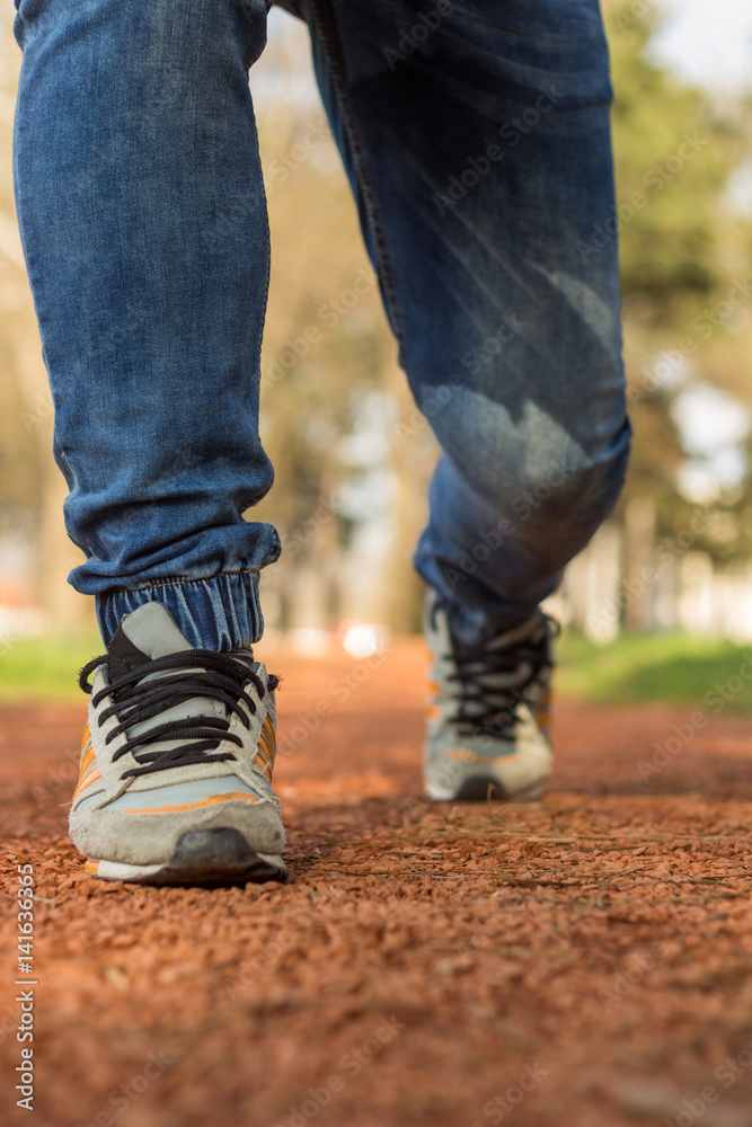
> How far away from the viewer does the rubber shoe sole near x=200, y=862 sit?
801 mm.
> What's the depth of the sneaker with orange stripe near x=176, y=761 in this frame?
838 mm.
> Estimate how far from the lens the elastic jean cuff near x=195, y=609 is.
869 mm.
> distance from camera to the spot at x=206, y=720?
852 mm.
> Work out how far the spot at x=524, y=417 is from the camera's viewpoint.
1121 mm.
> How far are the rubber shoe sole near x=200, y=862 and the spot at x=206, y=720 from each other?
84 mm.
